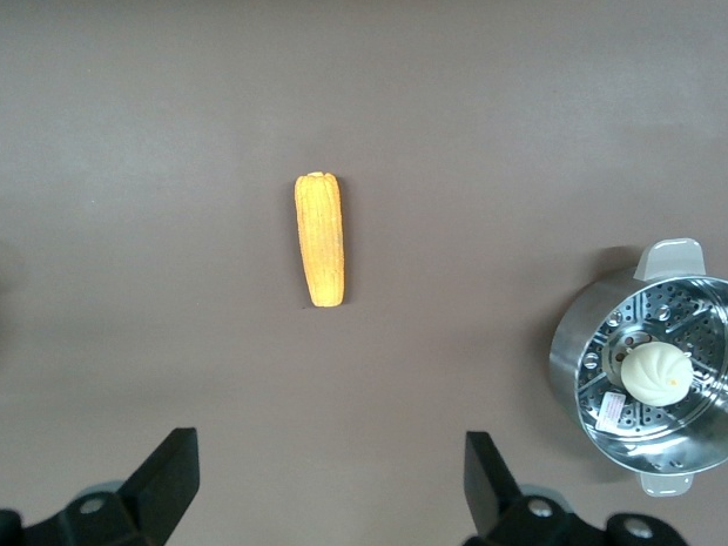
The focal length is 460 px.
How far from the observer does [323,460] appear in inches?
23.83

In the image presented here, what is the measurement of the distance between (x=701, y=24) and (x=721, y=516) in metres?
0.64

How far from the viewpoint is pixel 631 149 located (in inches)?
21.06

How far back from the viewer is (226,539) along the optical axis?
0.63 m

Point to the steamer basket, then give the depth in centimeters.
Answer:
[646, 376], 54.2 centimeters

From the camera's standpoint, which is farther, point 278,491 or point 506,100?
point 278,491

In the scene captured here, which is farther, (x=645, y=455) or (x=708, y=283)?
(x=645, y=455)

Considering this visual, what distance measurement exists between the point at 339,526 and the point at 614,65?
0.68 meters

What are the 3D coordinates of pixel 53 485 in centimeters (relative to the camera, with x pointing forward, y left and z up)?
(61.0, 42.2, -28.9)

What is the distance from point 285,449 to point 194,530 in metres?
0.18

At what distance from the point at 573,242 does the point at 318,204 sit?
0.31m

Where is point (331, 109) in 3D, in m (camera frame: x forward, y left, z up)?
(0.526, 0.037, 0.189)

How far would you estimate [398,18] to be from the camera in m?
0.51

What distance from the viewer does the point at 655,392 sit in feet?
1.76

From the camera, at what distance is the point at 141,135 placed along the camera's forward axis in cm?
53.0

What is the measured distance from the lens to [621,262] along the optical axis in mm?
559

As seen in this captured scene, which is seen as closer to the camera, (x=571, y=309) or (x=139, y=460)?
(x=571, y=309)

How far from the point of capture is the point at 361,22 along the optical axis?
510mm
